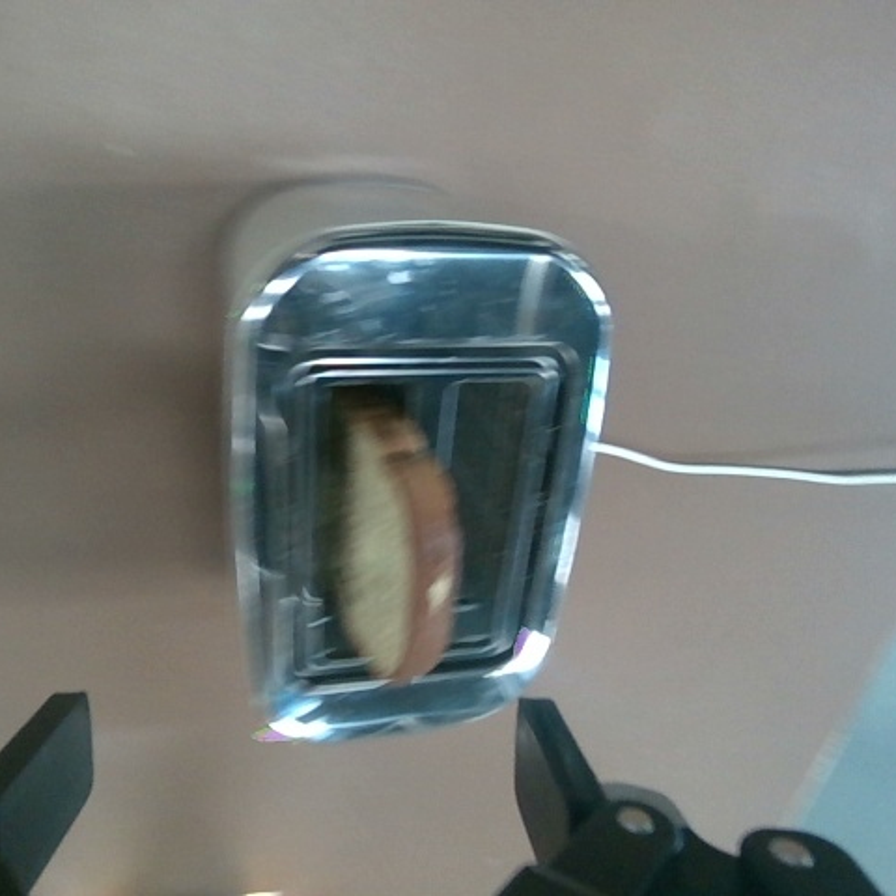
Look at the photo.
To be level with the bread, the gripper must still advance 106 mm.
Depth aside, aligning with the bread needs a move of 26 mm to the right and 19 mm up.
